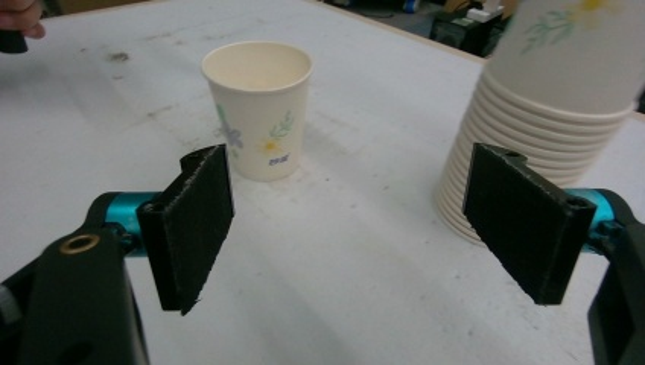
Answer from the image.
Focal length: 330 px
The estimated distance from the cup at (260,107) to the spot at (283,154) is 4 cm.
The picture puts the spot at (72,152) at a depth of 26 cm.
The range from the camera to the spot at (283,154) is 23 cm.
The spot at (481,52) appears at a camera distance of 159 cm.
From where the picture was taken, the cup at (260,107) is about 20 cm away.
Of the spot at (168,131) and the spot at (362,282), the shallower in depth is the spot at (362,282).
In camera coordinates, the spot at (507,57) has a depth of 16 cm.
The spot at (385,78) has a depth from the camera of 38 cm.
